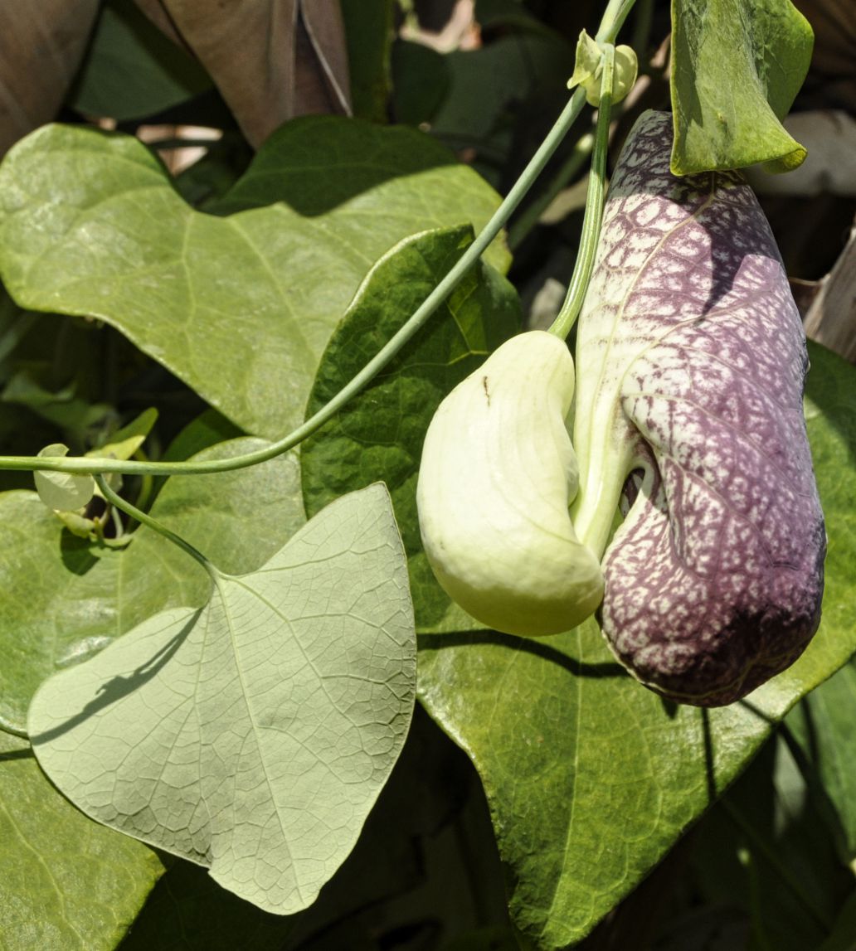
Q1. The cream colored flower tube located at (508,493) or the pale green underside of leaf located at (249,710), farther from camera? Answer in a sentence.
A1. Of the pair the cream colored flower tube located at (508,493) and the pale green underside of leaf located at (249,710), the one farther out is the pale green underside of leaf.

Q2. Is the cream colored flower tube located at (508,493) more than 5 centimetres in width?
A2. No

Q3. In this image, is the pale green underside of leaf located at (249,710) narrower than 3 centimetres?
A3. No

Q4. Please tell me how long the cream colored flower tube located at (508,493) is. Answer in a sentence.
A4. The overall length of the cream colored flower tube located at (508,493) works out to 3.9 centimetres.

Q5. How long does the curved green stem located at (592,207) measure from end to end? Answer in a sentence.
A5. Along its longest axis, the curved green stem located at (592,207) measures 4.5 centimetres.

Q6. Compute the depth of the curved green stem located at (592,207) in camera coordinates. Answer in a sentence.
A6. Measured from the camera, the curved green stem located at (592,207) is 24.1 centimetres away.

